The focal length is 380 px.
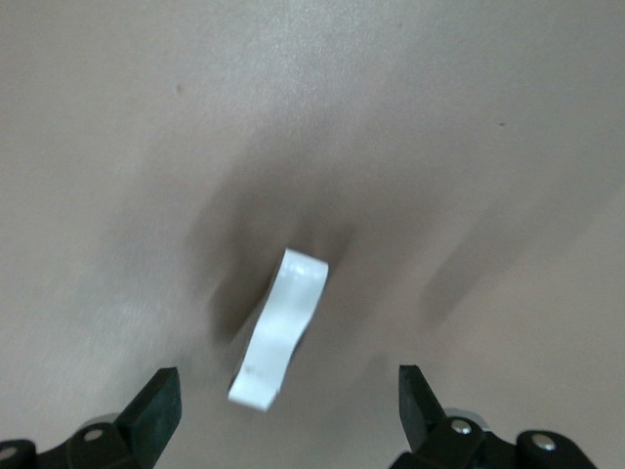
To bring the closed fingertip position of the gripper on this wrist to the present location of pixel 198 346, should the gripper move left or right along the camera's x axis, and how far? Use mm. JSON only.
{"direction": "left", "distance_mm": 40}

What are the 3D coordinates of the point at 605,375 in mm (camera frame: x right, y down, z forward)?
(139, 67, 179)

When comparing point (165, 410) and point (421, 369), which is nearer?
point (165, 410)

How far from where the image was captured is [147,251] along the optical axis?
0.151m

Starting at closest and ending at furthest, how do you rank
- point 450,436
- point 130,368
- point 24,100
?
point 450,436
point 24,100
point 130,368

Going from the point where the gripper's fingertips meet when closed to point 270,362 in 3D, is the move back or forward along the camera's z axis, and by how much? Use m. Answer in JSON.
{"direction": "back", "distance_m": 0.019}

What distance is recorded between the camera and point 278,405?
0.175 m

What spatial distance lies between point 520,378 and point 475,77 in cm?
13.7

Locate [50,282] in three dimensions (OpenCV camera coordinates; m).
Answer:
(-0.108, 0.019, 0.152)

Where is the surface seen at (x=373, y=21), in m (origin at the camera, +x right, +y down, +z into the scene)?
(0.021, -0.076, 0.133)

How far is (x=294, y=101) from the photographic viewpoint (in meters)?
0.139

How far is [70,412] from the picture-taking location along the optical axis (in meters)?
0.170

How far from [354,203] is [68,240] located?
0.373 ft

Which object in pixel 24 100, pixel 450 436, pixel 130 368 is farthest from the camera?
pixel 130 368

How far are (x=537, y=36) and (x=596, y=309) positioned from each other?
0.393ft

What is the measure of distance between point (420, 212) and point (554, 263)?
65 millimetres

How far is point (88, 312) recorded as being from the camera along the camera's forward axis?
15.7 centimetres

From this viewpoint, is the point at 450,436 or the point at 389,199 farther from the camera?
the point at 389,199

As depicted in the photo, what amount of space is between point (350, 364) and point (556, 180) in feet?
0.382

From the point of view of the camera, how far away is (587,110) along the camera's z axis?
14.5 cm

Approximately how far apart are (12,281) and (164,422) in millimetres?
86

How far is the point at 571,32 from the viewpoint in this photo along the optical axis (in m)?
0.137

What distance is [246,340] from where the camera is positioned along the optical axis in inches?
6.52

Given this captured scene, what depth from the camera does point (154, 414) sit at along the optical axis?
12.5 centimetres

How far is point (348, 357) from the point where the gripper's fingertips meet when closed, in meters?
0.027

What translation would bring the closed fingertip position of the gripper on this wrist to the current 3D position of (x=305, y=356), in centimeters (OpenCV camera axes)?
(0.6, -0.6, 0.4)

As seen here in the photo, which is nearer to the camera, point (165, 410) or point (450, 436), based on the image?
point (450, 436)
